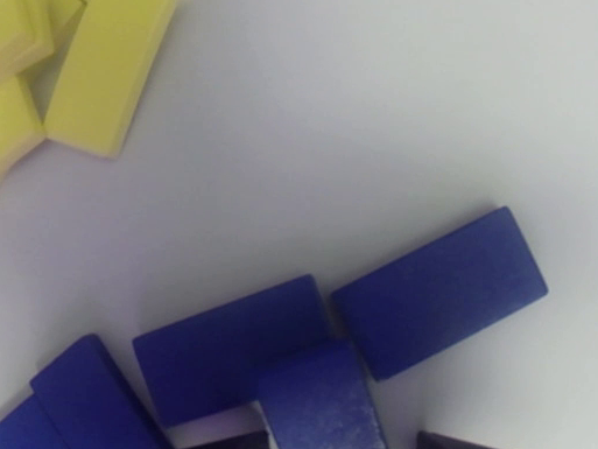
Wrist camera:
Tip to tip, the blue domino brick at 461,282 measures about 4.2 cm.
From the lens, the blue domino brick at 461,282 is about 10.9 cm away.
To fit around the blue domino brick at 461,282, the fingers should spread 2.1 cm.
